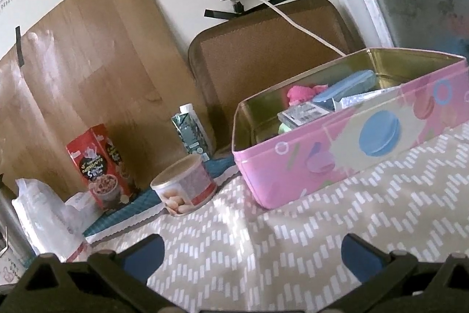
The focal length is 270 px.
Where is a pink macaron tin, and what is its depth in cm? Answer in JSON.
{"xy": [336, 155], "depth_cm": 25.6}
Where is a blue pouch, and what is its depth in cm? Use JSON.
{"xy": [346, 84], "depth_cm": 43.1}
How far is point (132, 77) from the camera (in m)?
0.566
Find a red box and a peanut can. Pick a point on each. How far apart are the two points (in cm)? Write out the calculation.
Red box: pixel (100, 166), depth ~ 52.4 cm
Peanut can: pixel (184, 185), depth ~ 34.9 cm
Difference across the image ~ 24.3 cm
Depth difference = 52.4 - 34.9 = 17.5 cm
Total distance = sqrt(difference across the image**2 + depth difference**2) = sqrt(24.3**2 + 17.5**2) = 29.9 cm
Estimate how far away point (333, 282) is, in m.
0.170
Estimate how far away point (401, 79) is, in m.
0.419
